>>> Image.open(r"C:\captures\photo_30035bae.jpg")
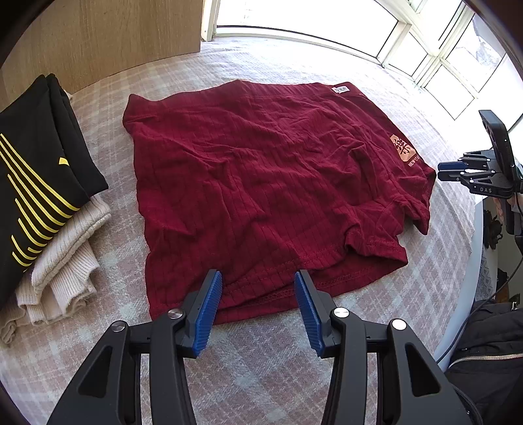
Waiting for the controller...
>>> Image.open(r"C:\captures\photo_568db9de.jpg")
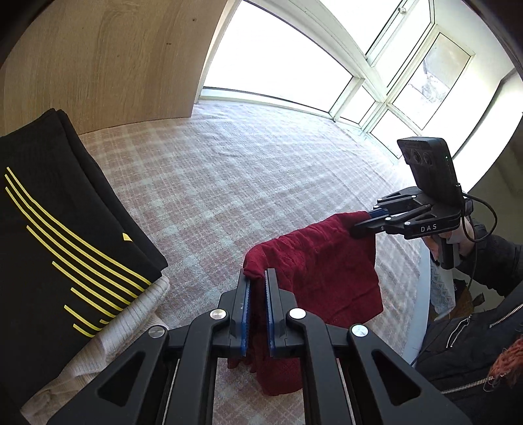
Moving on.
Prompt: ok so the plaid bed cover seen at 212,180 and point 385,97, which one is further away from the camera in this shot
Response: point 385,97

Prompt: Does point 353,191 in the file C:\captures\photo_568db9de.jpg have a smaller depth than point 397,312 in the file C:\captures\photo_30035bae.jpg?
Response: no

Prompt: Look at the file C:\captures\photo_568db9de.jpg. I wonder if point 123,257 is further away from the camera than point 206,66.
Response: no

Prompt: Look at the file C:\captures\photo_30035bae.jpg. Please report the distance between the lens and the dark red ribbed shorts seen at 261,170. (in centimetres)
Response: roughly 15.7 cm

